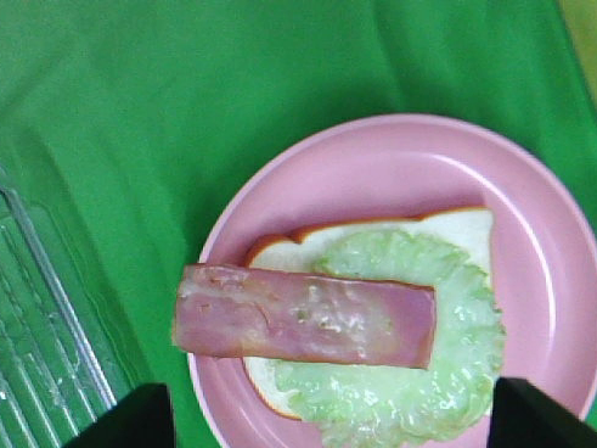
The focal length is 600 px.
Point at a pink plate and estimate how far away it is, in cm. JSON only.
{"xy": [384, 164], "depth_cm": 30.3}
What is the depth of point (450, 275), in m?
0.30
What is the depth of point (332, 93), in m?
0.31
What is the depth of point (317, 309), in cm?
28.4
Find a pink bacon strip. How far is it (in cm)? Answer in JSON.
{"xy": [236, 311], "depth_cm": 28.0}
